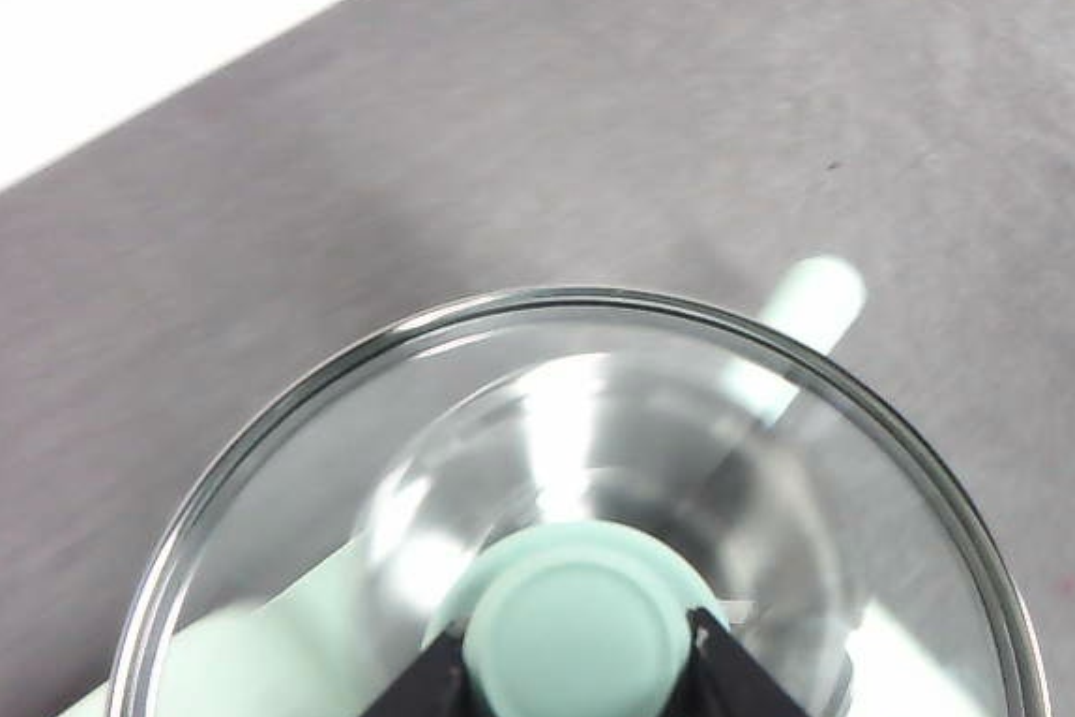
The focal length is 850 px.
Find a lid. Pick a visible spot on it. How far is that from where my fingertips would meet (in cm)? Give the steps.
Where the fingertips would meet: pixel (586, 643), depth ~ 12.3 cm
Lid: pixel (708, 461), depth ~ 18.6 cm
Ahead = object depth - fingertip depth = 18.6 - 12.3 = 6.3 cm
Right of the fingertips ~ 2.7 cm
Down from the fingertips ~ -2.5 cm
Total distance = sqrt(ahead**2 + right**2 + down**2) = sqrt(6.3**2 + 2.7**2 + (-2.5)**2) = 7.3 cm
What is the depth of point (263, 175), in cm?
48.7
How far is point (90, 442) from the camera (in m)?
0.43
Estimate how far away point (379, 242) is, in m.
0.47
